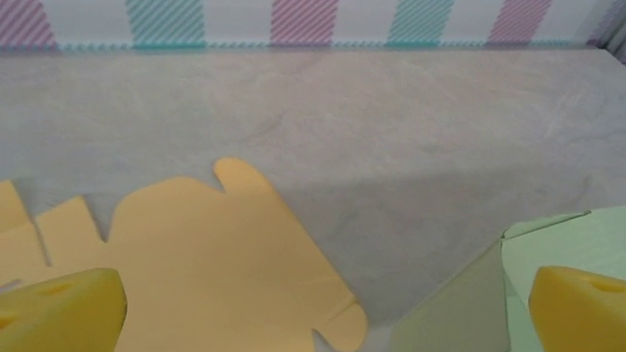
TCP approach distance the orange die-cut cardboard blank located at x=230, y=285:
159 millimeters
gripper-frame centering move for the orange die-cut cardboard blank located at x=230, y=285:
72 millimeters left, then 164 millimeters down
